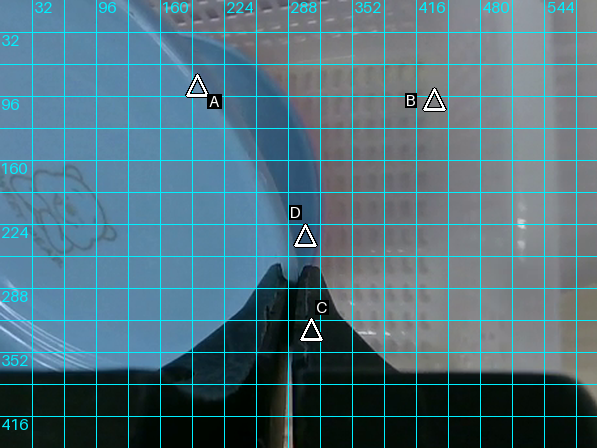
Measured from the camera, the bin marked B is 11.3 inches away.
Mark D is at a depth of 9.8 inches.
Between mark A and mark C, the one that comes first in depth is mark C.
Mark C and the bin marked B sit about 8.8 inches from each other.
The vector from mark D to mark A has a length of 5.1 inches.
